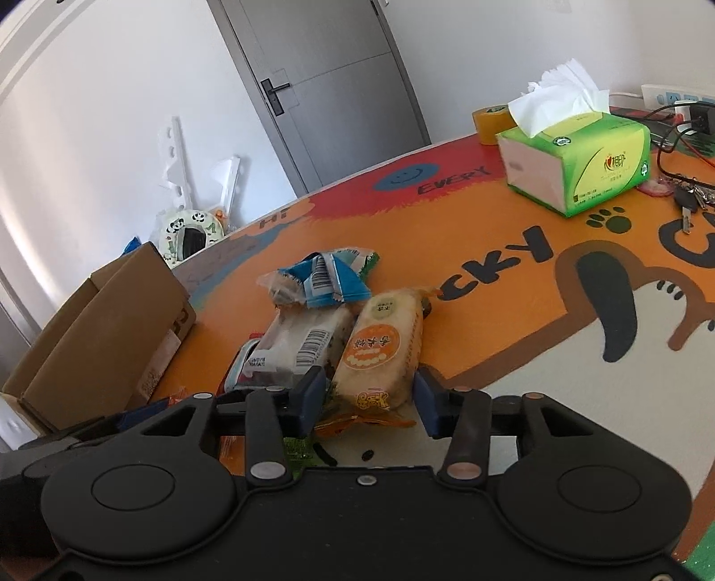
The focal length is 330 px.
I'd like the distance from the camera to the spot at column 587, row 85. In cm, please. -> 21.5
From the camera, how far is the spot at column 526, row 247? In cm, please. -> 22.3
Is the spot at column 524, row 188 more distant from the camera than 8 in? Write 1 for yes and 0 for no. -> 1
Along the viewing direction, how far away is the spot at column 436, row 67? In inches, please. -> 48.8
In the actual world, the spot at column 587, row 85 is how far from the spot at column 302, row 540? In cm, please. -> 36.4
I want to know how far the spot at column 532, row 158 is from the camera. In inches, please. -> 9.3
